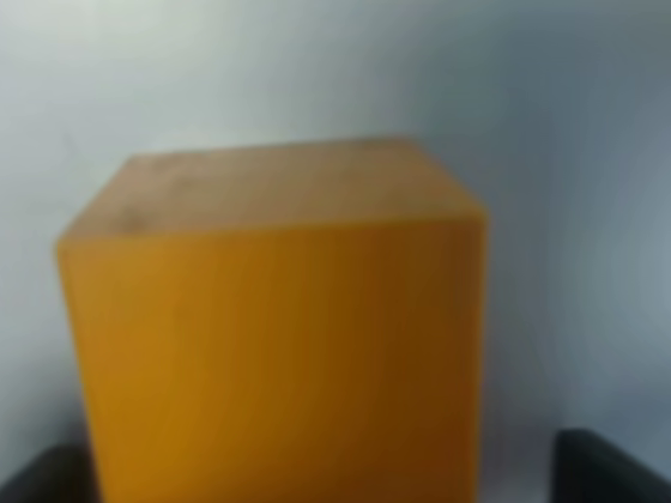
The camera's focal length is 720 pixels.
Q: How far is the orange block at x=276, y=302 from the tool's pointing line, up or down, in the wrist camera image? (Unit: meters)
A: Target offset 0.043 m up.
